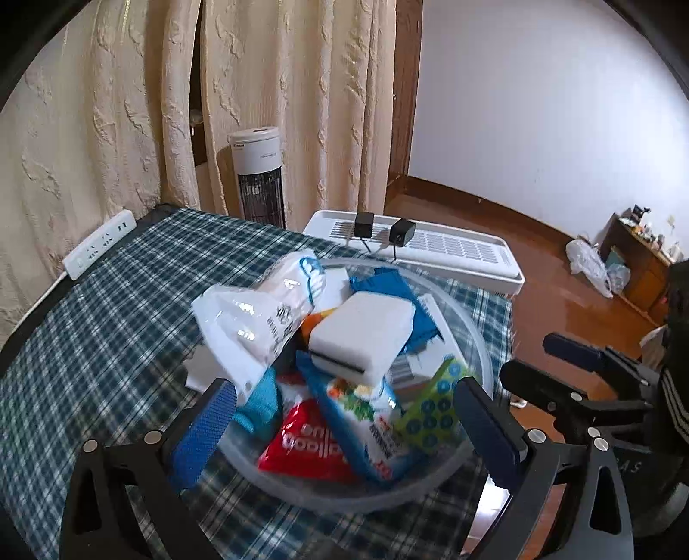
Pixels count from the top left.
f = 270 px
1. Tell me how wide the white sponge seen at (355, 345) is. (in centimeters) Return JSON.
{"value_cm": 4.7}
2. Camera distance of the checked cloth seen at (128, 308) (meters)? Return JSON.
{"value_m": 0.254}
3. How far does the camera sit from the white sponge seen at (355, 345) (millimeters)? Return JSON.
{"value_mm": 144}
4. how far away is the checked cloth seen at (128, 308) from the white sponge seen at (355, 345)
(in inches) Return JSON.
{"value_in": 12.0}
